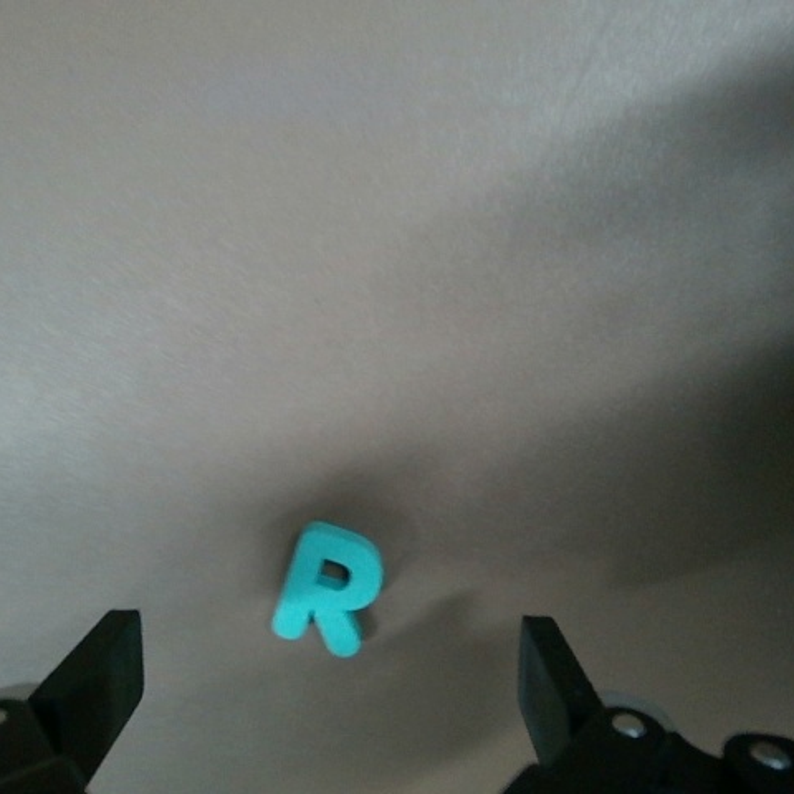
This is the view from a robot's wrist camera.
Prompt: In a straight line, how far is the teal letter from the fingertips?
Options: 3 cm | 2 cm
Response: 2 cm

